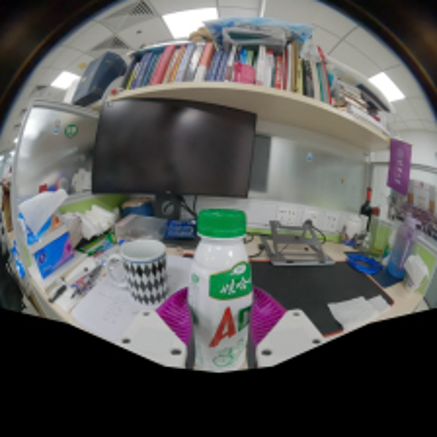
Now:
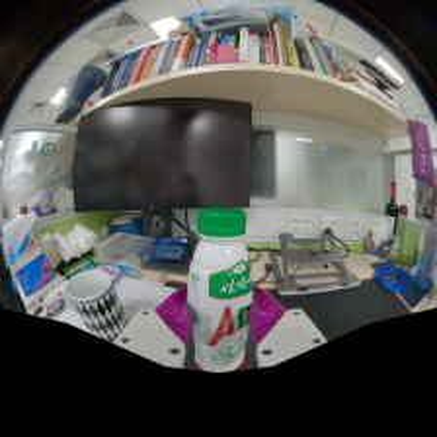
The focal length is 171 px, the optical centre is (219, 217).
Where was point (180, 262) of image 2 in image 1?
[192, 239]
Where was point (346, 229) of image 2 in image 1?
[323, 221]
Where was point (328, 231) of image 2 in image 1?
[309, 222]
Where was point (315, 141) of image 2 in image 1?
[304, 148]
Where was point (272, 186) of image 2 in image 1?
[264, 181]
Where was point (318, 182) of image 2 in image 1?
[303, 182]
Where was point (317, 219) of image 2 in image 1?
[300, 212]
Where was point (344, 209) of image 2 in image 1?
[323, 206]
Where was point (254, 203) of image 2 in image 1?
[250, 196]
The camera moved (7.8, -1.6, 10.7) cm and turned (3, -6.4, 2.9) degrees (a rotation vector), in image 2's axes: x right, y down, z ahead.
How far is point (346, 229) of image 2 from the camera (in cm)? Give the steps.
In image 1: (323, 221)
Lens distortion: too large to triangulate
Estimated depth ≈ 49.5 cm
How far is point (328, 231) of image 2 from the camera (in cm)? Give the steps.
In image 1: (309, 222)
Lens distortion: too large to triangulate
Estimated depth ≈ 48.7 cm
